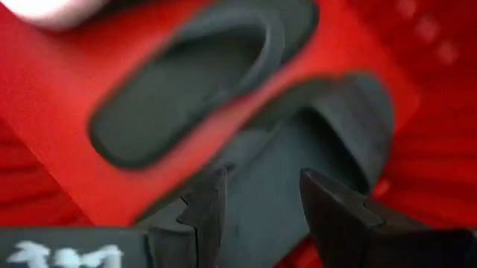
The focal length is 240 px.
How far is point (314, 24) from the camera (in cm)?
29.0
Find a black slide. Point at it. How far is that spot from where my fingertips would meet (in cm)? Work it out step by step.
Where the fingertips would meet: pixel (263, 176), depth ≈ 10.9 cm
Black slide: pixel (229, 49), depth ≈ 27.4 cm
Forward = object depth - fingertip depth = 27.4 - 10.9 = 16.5 cm
Right of the fingertips ≈ -2.3 cm
Down from the fingertips ≈ -11.6 cm
Distance = √(forward² + right² + down²) = √(16.5² + (-2.3)² + (-11.6)²) = 20.3 cm
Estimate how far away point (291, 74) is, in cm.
29.2
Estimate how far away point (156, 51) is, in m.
0.27
